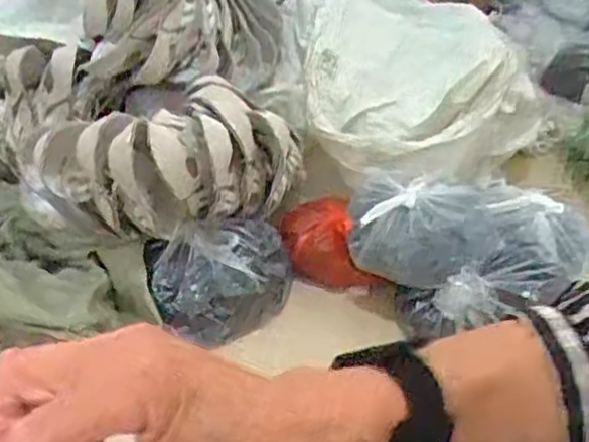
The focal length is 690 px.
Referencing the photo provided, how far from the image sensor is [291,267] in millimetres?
1150

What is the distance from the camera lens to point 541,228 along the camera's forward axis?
109.0 cm

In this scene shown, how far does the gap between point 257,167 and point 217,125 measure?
10.9 cm

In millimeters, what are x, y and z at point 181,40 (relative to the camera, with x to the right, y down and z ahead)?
(-198, -318, 1227)

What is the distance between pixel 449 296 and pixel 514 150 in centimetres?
50.7

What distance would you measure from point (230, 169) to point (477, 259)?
40.8cm

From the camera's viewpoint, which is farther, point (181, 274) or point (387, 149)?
point (387, 149)

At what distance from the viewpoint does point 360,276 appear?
1113mm

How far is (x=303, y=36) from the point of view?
1367mm

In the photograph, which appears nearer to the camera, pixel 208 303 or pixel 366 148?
pixel 208 303

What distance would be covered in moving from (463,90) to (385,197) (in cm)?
23.9

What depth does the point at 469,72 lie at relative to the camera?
1178 mm

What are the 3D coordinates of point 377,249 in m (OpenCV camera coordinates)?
(0.130, 0.044, 1.082)

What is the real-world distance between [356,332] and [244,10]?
67.6 centimetres

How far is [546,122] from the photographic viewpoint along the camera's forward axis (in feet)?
4.549

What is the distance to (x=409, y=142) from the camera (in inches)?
46.48

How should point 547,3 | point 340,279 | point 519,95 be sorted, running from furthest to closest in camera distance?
point 547,3 > point 519,95 > point 340,279

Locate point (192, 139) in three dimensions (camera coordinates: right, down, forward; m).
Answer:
(-0.154, -0.124, 1.055)

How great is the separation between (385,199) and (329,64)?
330 mm

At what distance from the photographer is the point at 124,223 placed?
1101mm

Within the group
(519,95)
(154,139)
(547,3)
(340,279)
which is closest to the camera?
(154,139)

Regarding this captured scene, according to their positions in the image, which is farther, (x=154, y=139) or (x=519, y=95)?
(x=519, y=95)

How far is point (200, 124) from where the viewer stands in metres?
1.051
